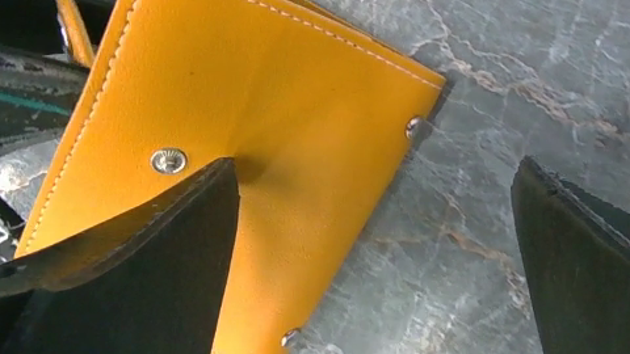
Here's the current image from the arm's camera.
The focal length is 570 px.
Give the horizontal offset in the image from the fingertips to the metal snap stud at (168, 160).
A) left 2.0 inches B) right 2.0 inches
A
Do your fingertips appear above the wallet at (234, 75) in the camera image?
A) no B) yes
A
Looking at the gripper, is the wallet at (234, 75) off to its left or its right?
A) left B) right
A
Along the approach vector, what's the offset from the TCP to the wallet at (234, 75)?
0.4 inches.
